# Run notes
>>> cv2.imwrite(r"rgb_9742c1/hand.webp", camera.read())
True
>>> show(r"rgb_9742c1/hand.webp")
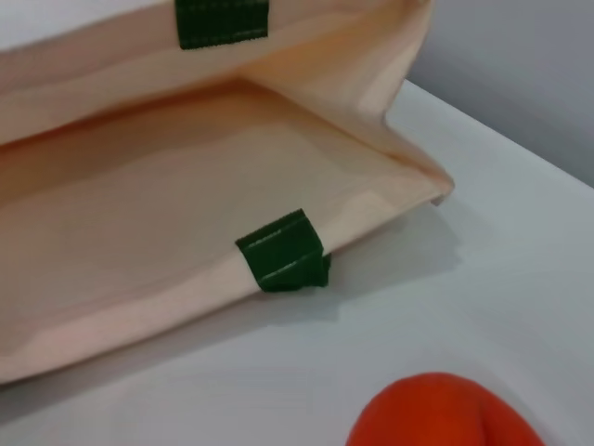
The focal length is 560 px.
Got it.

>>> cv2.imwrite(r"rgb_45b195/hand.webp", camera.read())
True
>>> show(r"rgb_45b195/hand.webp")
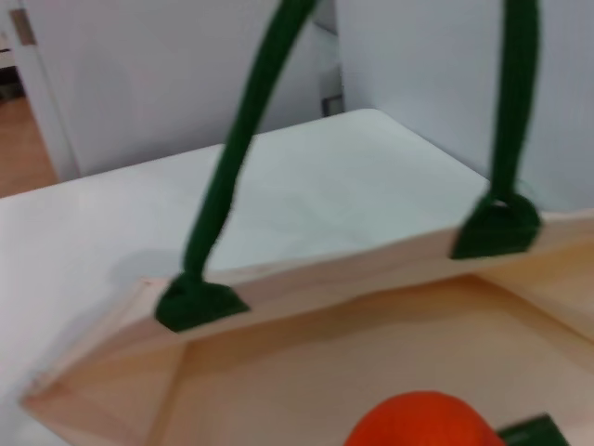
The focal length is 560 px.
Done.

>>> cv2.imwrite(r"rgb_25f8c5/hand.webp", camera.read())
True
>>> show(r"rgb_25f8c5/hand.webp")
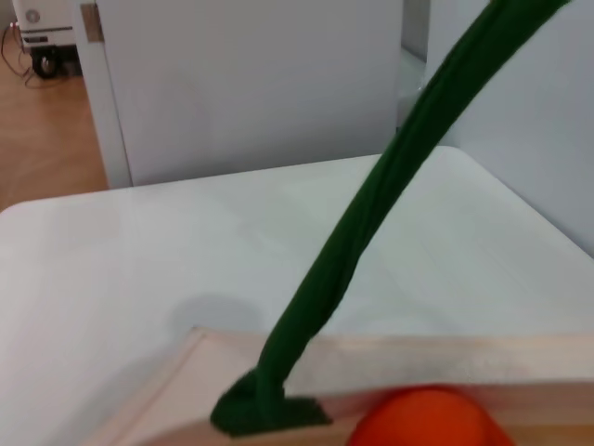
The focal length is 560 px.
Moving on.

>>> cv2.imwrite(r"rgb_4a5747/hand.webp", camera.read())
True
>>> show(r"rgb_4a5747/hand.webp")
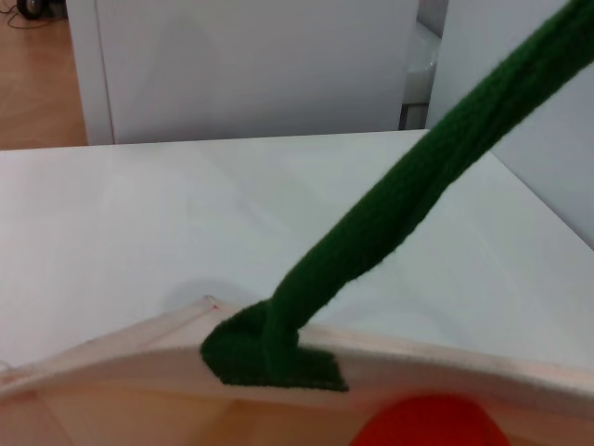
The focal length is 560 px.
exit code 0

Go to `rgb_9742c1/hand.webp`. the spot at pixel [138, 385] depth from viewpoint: 26.9 centimeters.
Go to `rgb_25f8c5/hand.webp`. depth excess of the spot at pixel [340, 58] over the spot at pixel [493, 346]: 31.3 centimeters.
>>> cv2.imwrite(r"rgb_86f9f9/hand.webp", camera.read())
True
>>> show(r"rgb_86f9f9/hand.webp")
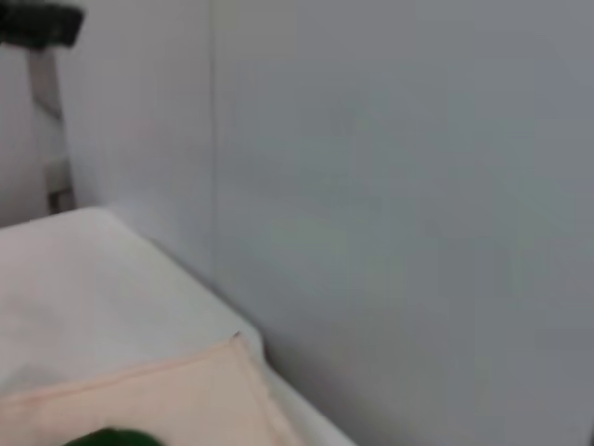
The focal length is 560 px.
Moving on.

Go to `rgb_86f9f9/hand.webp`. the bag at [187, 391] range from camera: 44.6 centimeters.
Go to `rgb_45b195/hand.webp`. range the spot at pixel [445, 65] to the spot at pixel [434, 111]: 6.3 centimeters.
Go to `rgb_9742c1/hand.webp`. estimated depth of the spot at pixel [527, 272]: 30.1 centimeters.
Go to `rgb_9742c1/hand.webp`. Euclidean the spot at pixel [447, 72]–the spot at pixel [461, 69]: 1.3 centimeters.
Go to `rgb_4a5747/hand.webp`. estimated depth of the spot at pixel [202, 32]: 64.1 centimeters.
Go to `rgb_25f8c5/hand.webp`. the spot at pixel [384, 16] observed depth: 72.6 centimeters.
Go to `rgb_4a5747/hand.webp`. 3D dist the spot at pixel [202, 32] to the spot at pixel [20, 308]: 37.3 centimeters.
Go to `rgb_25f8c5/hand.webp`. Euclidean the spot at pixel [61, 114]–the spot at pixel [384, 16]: 206.0 centimeters.
